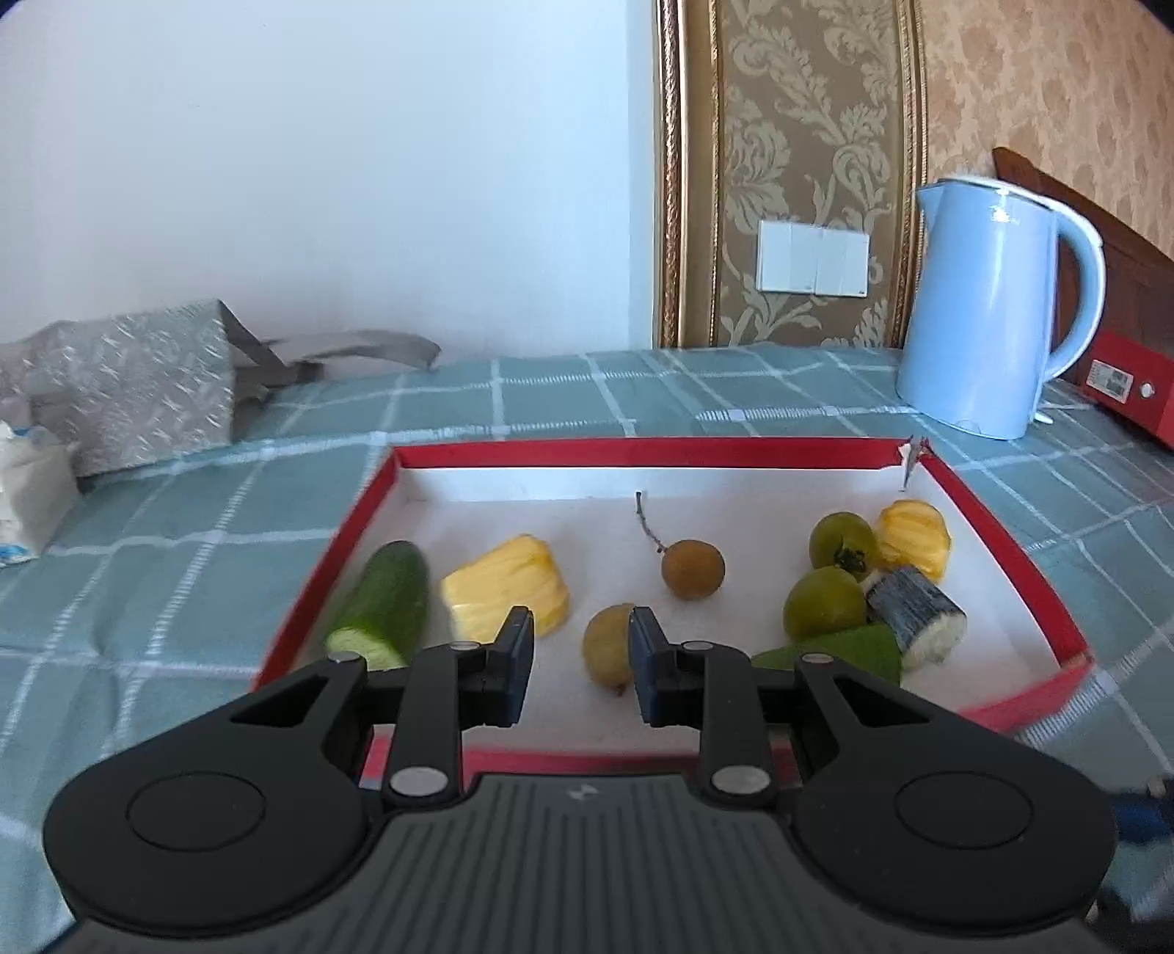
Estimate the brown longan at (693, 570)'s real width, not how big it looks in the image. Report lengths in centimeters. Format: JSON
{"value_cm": 2.8}
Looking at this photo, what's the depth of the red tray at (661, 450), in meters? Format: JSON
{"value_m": 0.300}
